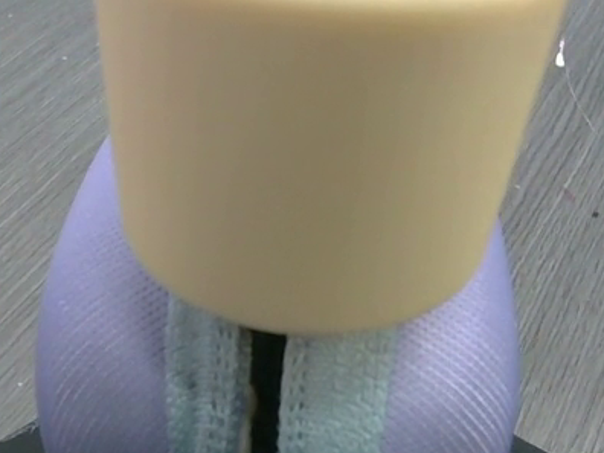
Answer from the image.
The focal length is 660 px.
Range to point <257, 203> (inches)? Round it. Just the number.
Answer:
2
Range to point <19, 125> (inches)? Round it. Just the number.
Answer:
13
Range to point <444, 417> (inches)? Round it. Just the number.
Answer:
3
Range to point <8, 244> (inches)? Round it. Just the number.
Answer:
11
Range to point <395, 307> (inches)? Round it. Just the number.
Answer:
3
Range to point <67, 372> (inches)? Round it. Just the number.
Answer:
3
